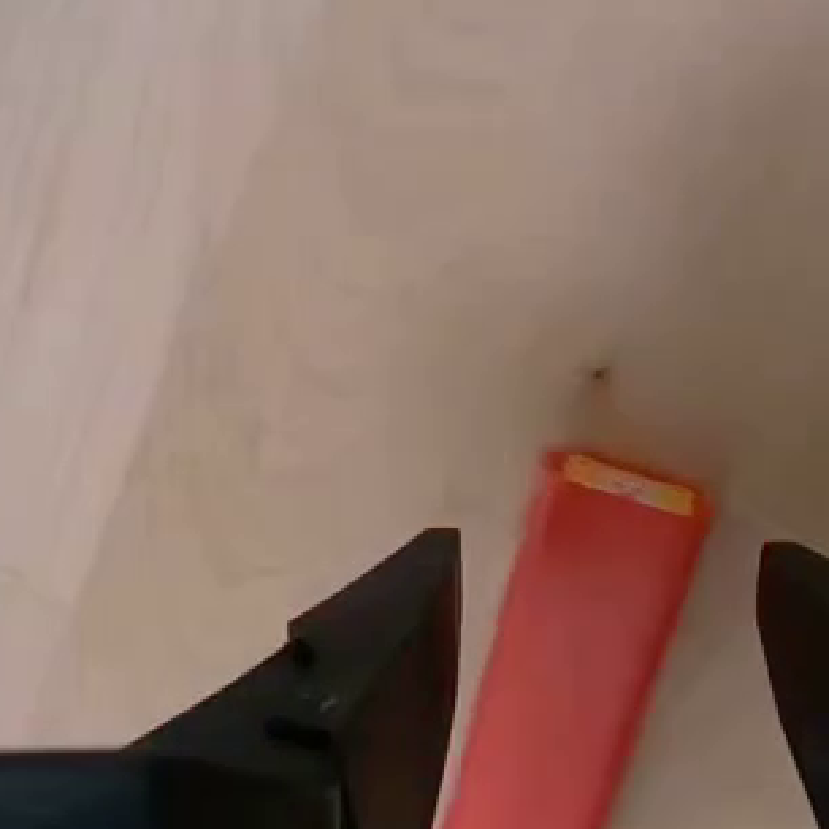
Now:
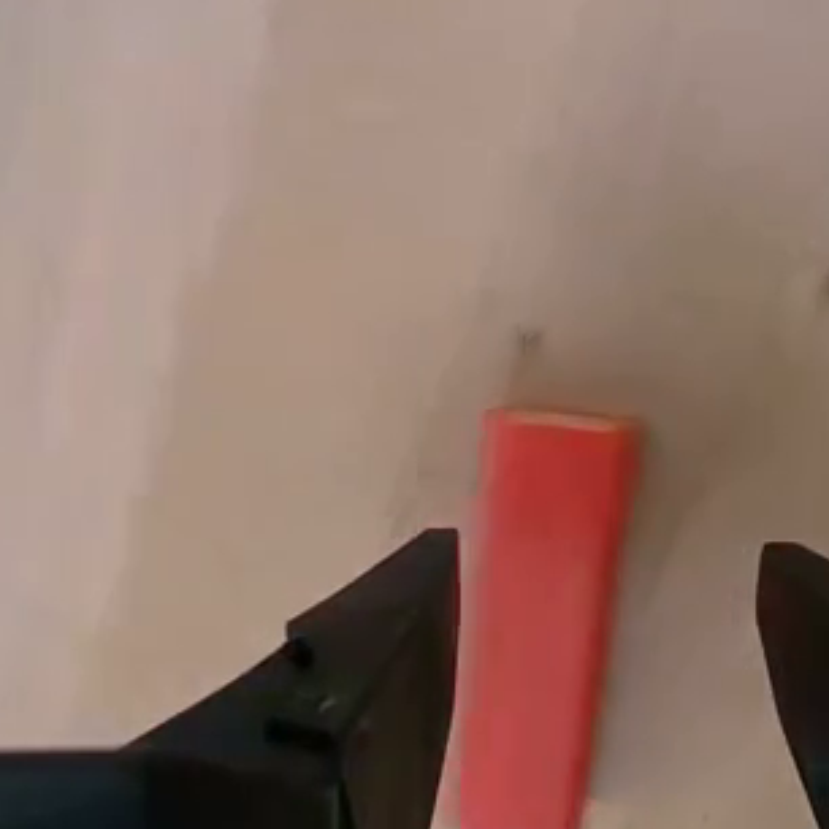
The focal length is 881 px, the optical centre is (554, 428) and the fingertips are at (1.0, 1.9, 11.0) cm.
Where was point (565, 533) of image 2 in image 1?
[612, 603]
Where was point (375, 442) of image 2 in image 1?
[403, 457]
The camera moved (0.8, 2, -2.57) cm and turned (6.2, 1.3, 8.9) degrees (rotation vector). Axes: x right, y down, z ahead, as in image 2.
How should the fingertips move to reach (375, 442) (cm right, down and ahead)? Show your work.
Same point in image 1: (403, 457)
Lens distortion: small
Without the rotation = (403, 457) rotated by (-6.2, -1.3, -8.9) degrees = (395, 578)
Parallax in y = 578 − 442 = 136 px
Pixels from centre = 578 − 428 = 150 px
Depth = (focal length × move down − pixels from centre × move ahead) / parallax = (881 × 2 − 150 × (-2.57)) / 136 = (1762 − (-385.5)) / 136 = 2147.5 / 136 = 15.8 cm
Right of the camera = (x − centre x) × depth / focal length = (375 − 554) × 15.8 / 881 = -3.2 cm
Down from the camera = (y − centre y) × depth / focal length = (442 − 428) × 15.8 / 881 = 0.3 cm
From the fingertips = (right, down, depth) − fingertips = (-3.2, 0.3, 15.8) − (1.0, 1.9, 11.0) = (-4.2, -1.6, 4.8) cm
Is that point where the fingertips would close? no
